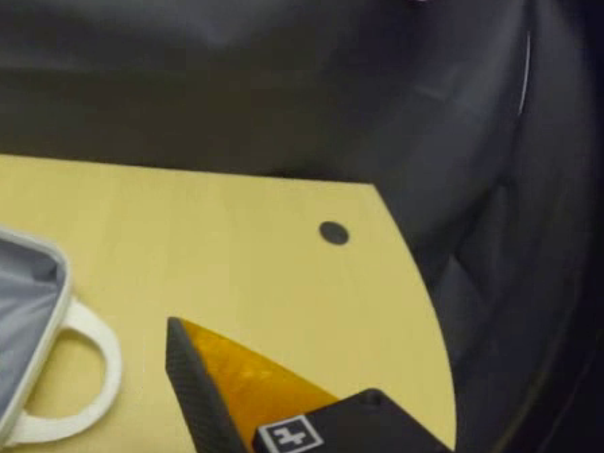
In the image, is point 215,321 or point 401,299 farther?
point 401,299

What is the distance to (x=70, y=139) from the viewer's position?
2.065 feet

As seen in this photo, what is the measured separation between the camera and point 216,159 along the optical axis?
716mm

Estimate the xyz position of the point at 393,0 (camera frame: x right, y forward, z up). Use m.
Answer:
(0.184, 0.580, 0.364)

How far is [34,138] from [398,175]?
27.12 inches

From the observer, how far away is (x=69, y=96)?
0.574 metres

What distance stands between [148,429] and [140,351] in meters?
0.102

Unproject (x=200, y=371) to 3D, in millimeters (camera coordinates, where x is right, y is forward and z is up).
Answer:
(-27, 127, -52)

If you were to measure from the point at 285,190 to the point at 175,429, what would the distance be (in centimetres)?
47.3

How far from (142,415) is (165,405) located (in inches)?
1.01

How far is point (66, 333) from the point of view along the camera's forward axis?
15.62 inches

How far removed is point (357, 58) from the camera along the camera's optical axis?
63.6 centimetres

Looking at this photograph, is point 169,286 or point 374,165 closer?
point 169,286

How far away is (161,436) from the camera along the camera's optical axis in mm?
350

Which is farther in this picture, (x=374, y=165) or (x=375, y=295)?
(x=374, y=165)

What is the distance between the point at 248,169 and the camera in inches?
29.25

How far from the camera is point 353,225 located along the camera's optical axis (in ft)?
2.279
